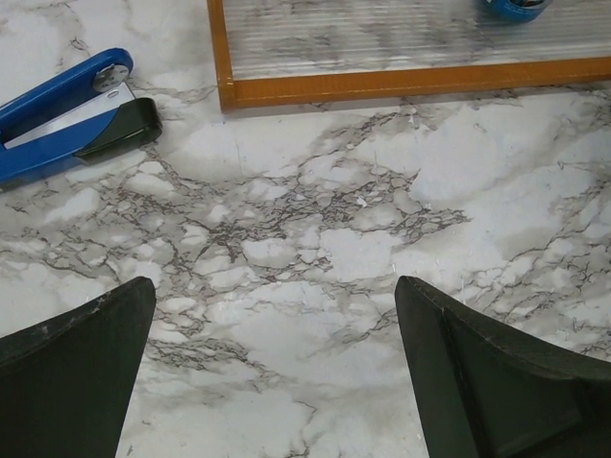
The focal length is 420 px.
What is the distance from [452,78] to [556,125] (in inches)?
4.48

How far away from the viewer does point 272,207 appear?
0.320 m

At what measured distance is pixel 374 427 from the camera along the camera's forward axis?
298 mm

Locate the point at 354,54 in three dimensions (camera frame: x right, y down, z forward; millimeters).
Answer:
(42, -148, 354)

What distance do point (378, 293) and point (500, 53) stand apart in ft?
0.791

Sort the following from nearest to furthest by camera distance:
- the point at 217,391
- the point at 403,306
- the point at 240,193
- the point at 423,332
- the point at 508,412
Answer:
the point at 508,412
the point at 423,332
the point at 403,306
the point at 217,391
the point at 240,193

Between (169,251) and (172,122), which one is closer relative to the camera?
(169,251)

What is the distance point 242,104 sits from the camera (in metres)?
0.312

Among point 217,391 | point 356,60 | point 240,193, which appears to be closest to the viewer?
point 217,391

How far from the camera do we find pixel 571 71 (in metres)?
0.361

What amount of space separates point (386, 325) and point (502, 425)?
242mm

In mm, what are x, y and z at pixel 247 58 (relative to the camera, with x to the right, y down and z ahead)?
(-48, -141, 341)

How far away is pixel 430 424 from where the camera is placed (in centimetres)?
11.6

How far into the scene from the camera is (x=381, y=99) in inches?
13.94

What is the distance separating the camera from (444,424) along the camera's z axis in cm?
10.6

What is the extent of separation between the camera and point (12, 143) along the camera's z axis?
0.280 meters

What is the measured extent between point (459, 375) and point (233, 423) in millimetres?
231

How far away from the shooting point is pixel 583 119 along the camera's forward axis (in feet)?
1.247

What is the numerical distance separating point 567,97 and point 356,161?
8.39 inches

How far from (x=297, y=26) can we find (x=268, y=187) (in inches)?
5.75

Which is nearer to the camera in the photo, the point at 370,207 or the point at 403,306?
the point at 403,306

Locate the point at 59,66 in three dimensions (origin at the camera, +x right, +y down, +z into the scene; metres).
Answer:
(-0.192, -0.127, 0.319)
